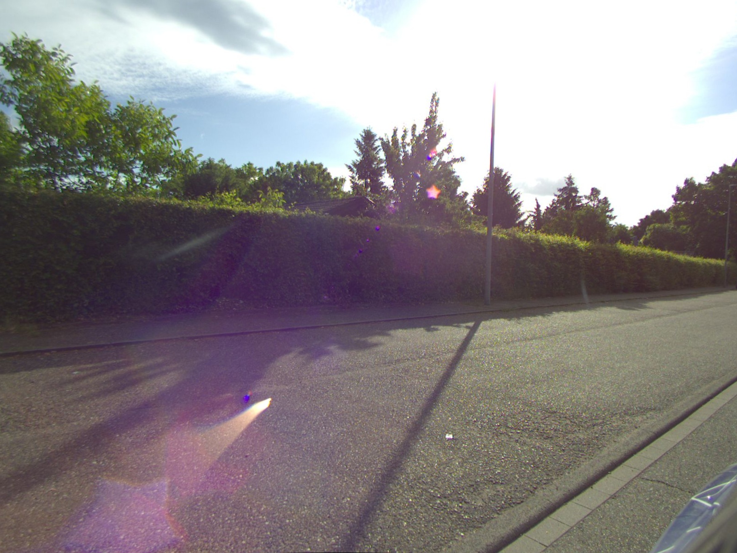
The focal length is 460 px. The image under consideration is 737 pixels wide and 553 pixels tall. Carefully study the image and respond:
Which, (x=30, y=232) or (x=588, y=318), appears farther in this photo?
(x=588, y=318)

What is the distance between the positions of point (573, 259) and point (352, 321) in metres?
13.7

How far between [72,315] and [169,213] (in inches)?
89.7

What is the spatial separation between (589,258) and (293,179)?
13.7 metres

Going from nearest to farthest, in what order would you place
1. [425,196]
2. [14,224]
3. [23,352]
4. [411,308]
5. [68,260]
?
[23,352] → [14,224] → [68,260] → [411,308] → [425,196]

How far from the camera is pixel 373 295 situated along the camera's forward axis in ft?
38.4

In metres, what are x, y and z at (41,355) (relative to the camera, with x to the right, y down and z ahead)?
(-4.02, 0.93, 5.38)

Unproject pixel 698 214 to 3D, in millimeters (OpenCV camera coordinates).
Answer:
(41291, -7451, 60156)

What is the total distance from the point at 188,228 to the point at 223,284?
50.7 inches

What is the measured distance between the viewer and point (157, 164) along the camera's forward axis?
914 centimetres

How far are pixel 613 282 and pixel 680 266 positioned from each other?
1122cm

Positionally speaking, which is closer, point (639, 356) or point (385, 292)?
point (639, 356)

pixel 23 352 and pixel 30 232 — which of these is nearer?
pixel 23 352

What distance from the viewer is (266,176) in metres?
22.7

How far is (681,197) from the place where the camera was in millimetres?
62669

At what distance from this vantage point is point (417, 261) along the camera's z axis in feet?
41.8

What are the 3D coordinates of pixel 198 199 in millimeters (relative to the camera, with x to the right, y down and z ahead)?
(-3535, -1542, 9253)

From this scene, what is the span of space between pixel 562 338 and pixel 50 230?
8984mm

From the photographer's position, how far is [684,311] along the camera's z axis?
1541 cm

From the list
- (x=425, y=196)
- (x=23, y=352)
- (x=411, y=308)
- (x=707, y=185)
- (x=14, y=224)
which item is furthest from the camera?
(x=707, y=185)

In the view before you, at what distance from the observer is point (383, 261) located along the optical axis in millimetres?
11973

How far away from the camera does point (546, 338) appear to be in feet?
28.9

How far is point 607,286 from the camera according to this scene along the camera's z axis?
22062 mm
